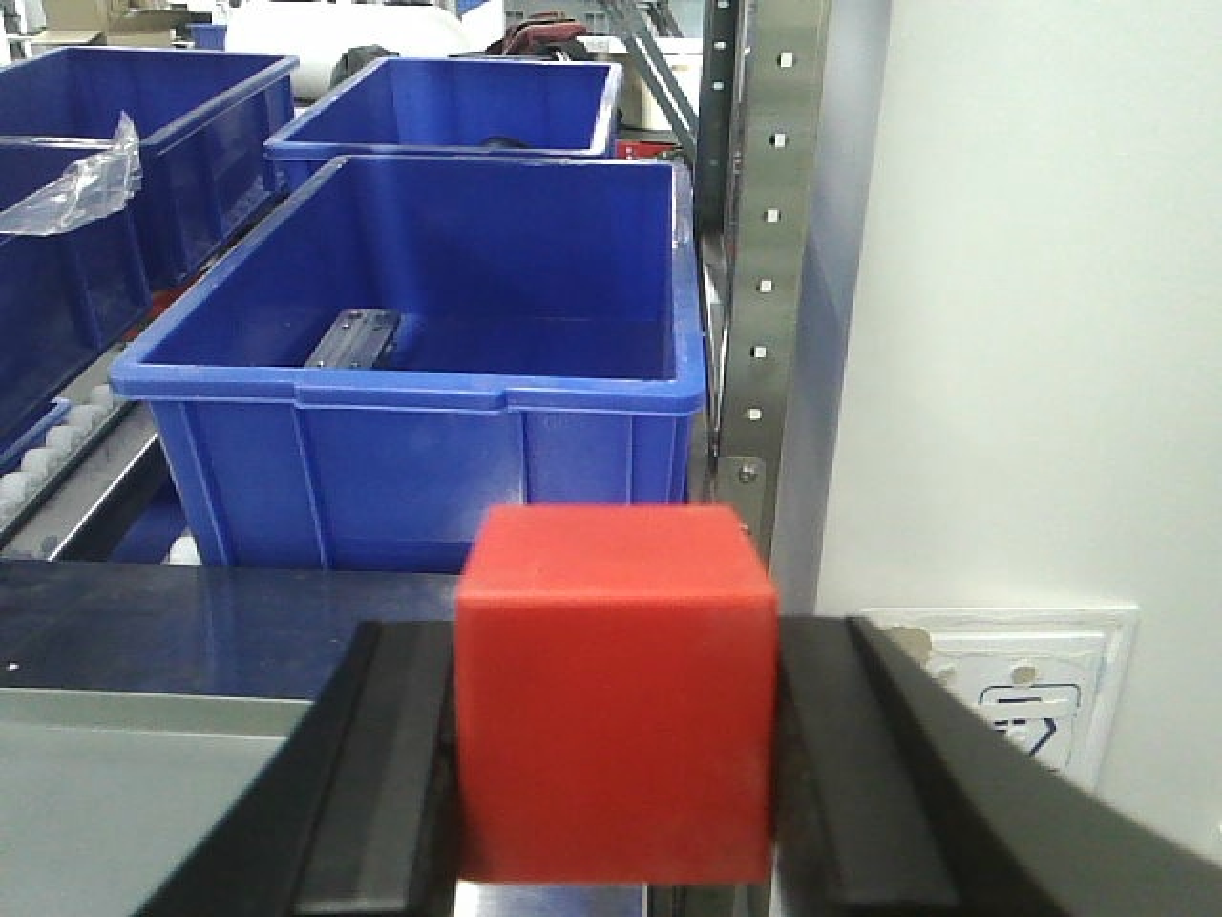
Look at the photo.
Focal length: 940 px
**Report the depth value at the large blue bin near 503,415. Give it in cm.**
54.5 cm

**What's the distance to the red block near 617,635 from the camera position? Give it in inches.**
3.5 in

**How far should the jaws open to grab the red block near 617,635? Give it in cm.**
3.1 cm

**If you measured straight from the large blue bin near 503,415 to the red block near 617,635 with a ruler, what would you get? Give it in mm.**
461 mm

